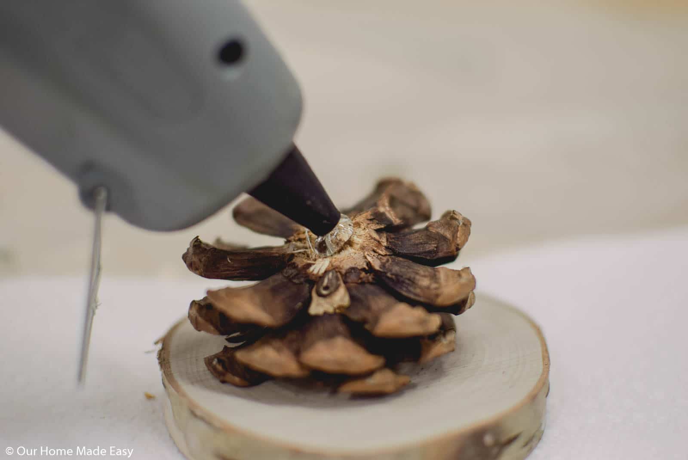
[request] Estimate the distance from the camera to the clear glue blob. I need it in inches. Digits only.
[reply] 8.0
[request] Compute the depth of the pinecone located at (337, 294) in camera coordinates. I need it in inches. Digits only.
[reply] 7.5
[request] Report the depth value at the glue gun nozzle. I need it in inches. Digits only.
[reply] 7.5
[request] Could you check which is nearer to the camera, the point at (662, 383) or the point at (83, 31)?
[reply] point at (83, 31)
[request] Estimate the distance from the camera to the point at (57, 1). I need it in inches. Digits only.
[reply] 6.2
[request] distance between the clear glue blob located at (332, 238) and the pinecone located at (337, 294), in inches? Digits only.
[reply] 0.6
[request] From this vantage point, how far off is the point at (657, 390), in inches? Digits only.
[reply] 8.4
